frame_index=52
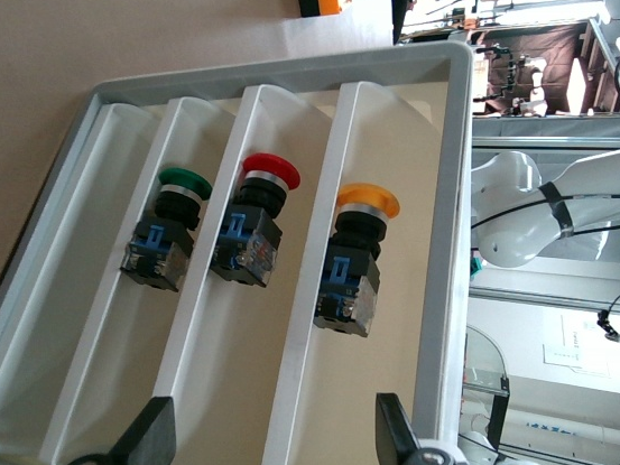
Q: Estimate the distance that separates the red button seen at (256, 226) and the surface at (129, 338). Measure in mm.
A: 112 millimeters
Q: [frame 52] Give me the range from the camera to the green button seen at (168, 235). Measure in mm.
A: 273 millimeters
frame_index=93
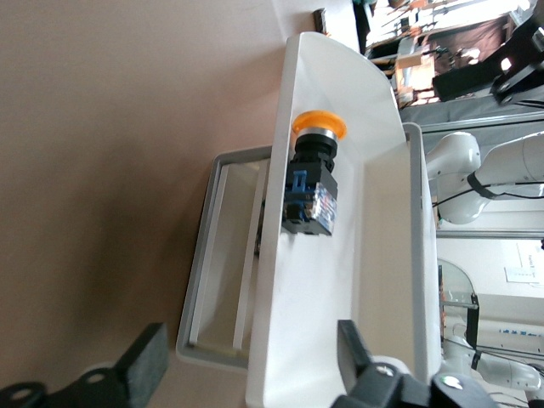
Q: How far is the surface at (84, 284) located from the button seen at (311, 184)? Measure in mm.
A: 247 millimeters
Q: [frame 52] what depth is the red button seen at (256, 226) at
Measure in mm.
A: 248 millimeters
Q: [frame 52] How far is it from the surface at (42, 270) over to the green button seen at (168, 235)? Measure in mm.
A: 99 millimeters
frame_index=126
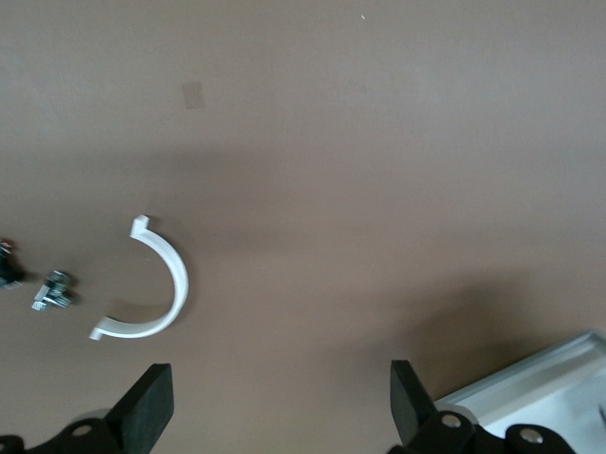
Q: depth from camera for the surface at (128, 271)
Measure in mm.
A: 505 millimeters
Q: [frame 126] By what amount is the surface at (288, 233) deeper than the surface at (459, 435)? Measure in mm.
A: 394 millimeters
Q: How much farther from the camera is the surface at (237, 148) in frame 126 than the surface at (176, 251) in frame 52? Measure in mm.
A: 184 millimeters
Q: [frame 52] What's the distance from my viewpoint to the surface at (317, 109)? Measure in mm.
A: 299 millimeters
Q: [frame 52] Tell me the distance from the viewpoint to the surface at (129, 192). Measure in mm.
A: 330 millimeters
